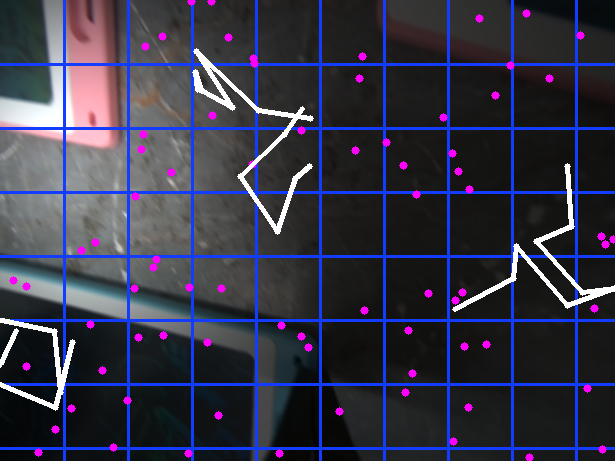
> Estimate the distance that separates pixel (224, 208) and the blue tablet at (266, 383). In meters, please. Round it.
0.07 meters.
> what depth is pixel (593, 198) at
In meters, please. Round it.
0.07 meters.
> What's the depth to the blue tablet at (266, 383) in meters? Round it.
0.11 meters.
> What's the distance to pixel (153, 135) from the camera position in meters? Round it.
0.10 meters.
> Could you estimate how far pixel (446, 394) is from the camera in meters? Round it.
0.09 meters.
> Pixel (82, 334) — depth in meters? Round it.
0.13 meters.
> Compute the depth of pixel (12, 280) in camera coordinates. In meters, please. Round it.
0.13 meters.
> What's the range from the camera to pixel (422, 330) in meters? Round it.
0.09 meters.
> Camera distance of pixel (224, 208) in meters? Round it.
0.10 meters.
